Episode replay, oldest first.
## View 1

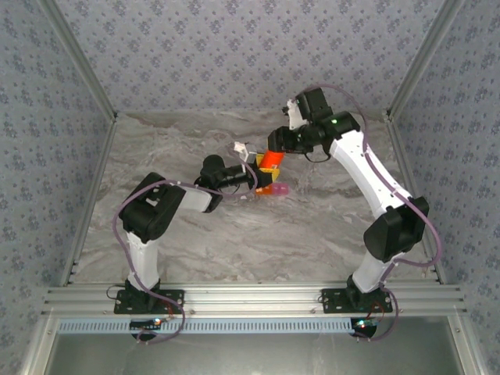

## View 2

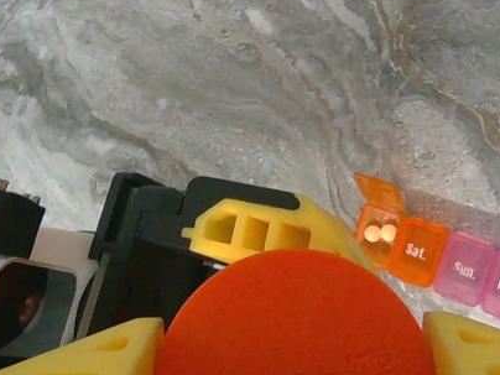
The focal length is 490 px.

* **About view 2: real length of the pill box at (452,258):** 39 millimetres
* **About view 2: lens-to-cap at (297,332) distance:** 82 millimetres
